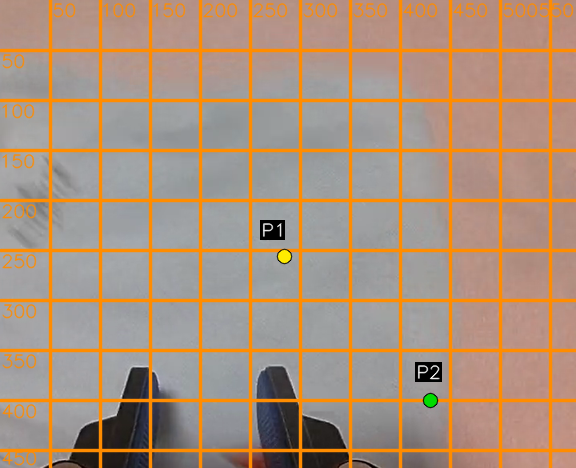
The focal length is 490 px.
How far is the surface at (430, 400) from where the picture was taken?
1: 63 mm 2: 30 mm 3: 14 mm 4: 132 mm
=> 4: 132 mm
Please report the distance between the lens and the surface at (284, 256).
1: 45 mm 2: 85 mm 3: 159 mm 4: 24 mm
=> 3: 159 mm
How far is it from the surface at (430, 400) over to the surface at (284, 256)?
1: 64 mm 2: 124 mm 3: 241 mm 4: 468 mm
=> 1: 64 mm
